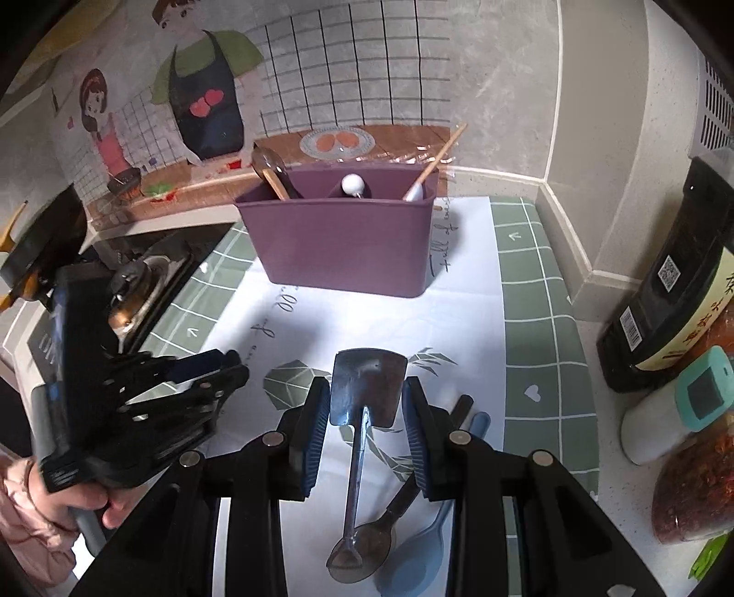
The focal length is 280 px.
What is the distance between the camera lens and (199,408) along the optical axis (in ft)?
0.446

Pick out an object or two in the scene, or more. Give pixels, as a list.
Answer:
- grey wall (505, 83)

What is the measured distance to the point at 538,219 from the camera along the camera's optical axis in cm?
30.7

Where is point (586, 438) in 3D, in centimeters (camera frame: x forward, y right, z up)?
(15.4, 17.2, -9.8)

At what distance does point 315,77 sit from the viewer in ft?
0.944

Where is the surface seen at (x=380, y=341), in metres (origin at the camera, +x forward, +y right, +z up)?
(0.254, 0.013, -0.026)

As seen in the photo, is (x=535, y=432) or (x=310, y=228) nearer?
(x=535, y=432)

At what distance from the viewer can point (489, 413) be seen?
0.199 m

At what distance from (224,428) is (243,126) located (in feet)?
1.456

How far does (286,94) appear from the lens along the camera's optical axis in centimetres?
31.3

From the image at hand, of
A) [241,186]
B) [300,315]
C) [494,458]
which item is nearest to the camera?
[494,458]

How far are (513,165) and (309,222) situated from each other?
1.004ft

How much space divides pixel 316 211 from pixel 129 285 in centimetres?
33.0

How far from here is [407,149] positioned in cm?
35.4

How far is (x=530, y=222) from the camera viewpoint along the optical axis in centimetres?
30.7

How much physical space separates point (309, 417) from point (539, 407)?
19.5cm

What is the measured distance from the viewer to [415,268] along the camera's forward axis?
0.249m

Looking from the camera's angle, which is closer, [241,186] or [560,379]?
[560,379]
